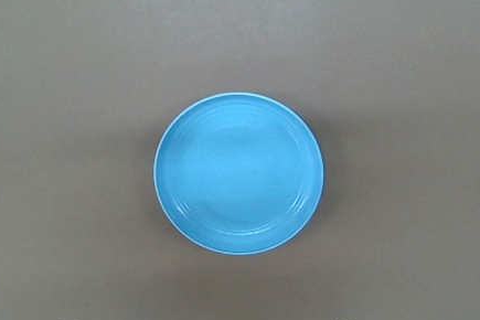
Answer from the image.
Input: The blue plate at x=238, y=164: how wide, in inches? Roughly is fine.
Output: About 8 in, judging by the image.
